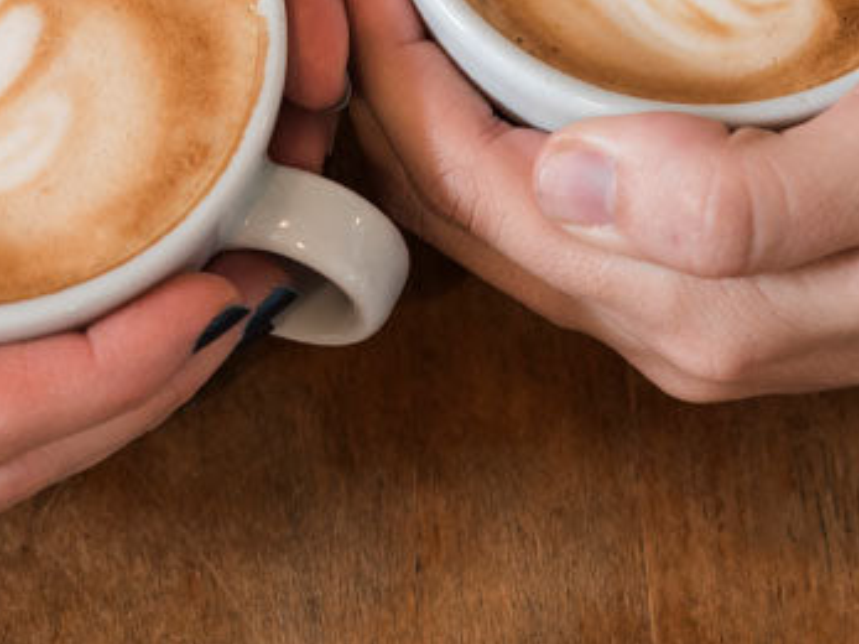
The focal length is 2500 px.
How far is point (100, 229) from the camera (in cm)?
38.3
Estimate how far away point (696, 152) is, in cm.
36.7
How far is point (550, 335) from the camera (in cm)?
43.2
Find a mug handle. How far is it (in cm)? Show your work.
Pixel: (325, 253)
Edge pixels: (261, 172), (379, 325)
Apparent span = sqrt((379 - 261)**2 + (325 - 172)**2) = 193 px
Physical span ~ 3.0 cm
Depth = focal length * physical span / apparent span = 2500 * 3.0 / 193 = 38.9 cm
